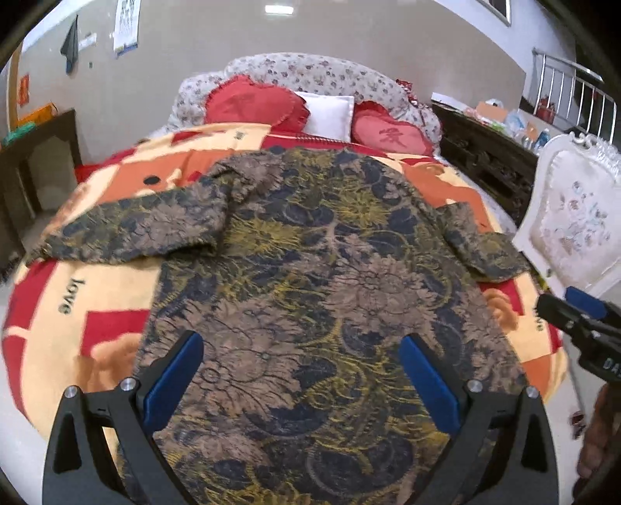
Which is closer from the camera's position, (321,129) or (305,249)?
(305,249)

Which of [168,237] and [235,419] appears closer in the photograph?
[235,419]

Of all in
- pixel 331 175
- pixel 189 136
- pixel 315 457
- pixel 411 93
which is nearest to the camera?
pixel 315 457

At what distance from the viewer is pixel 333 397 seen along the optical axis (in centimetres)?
17.3

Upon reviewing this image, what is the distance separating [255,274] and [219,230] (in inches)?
2.88

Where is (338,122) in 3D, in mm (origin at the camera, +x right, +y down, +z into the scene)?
(153, -579, 837)

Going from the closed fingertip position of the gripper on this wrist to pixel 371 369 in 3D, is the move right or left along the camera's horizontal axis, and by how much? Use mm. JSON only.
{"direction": "right", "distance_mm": 63}

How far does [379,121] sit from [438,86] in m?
0.804

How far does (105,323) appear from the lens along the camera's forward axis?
7.19 inches

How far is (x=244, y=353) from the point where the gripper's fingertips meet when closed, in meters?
0.095

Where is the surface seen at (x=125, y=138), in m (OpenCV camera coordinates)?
(-1.141, -0.824, 1.063)

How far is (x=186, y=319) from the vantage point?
0.209 metres

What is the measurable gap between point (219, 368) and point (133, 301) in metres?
0.126

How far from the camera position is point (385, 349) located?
0.679 feet

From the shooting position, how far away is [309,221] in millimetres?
340

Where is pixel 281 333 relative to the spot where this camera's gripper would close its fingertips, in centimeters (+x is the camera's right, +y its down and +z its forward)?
(-1.8, 3.0, 8.7)

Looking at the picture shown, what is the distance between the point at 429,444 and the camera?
13.1 cm

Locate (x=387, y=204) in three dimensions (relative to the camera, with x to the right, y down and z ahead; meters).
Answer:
(0.149, -0.104, 0.382)

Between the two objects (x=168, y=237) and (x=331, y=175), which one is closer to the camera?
(x=168, y=237)

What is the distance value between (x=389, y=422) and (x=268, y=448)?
0.319 feet

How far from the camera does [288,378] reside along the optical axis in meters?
0.185

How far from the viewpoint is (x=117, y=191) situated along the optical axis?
323mm

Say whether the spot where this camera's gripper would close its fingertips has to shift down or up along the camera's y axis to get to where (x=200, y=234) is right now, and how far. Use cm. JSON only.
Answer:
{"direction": "up", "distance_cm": 7.1}

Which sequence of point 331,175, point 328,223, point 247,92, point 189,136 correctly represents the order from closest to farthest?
1. point 328,223
2. point 331,175
3. point 189,136
4. point 247,92

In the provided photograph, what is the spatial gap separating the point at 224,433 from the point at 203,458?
2.8cm

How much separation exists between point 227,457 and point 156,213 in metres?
0.318

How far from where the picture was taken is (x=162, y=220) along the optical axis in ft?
0.949
